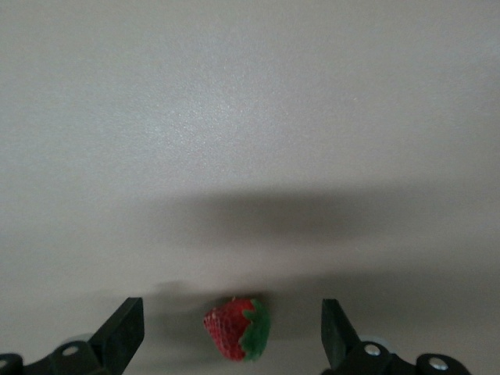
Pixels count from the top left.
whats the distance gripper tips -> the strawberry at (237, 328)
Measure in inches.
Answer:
Around 0.5 in to the strawberry at (237, 328).
